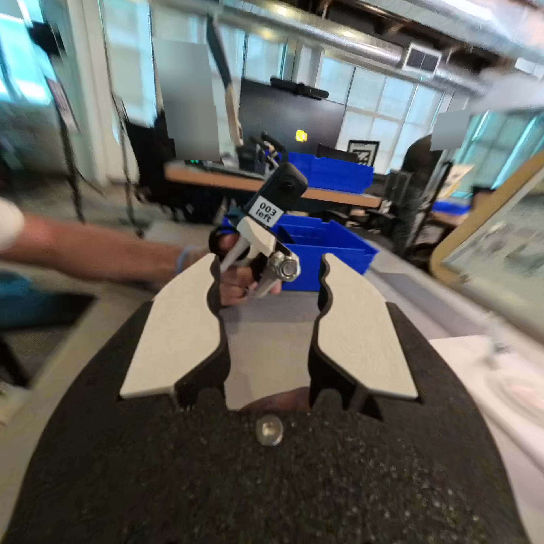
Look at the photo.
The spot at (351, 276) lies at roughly 0.11 m from the camera.
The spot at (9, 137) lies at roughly 3.03 m from the camera.
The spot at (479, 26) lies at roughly 2.76 m from the camera.
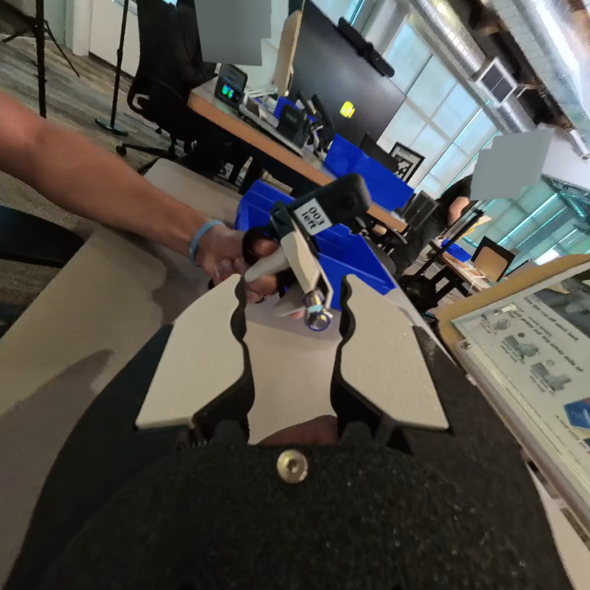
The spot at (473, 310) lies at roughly 0.37 m from the camera.
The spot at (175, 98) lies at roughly 1.58 m from the camera.
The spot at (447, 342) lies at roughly 0.37 m from the camera.
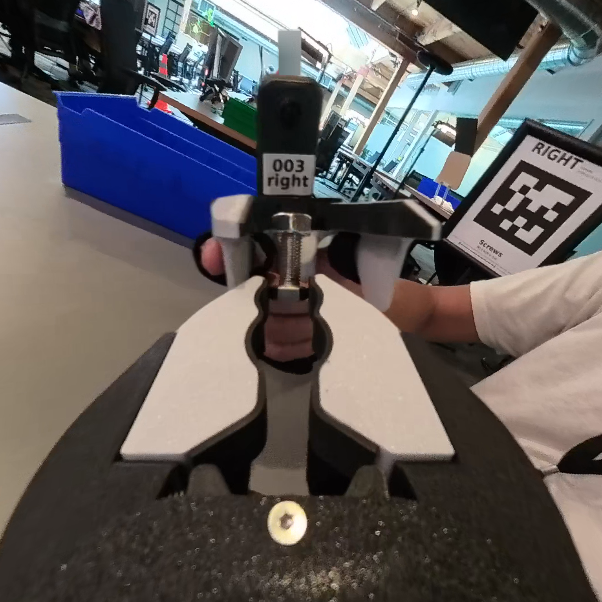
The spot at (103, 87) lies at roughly 1.88 m from the camera.
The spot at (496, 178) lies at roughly 0.74 m from the camera.
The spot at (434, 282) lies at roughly 2.67 m from the camera.
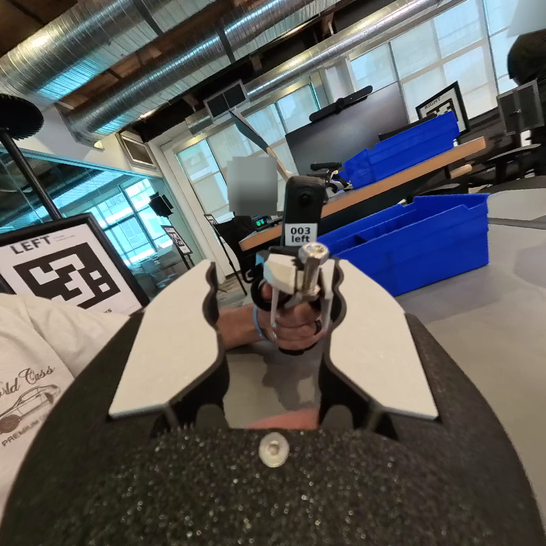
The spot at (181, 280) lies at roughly 0.11 m from the camera.
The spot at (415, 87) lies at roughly 4.44 m from the camera.
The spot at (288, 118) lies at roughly 4.67 m from the camera.
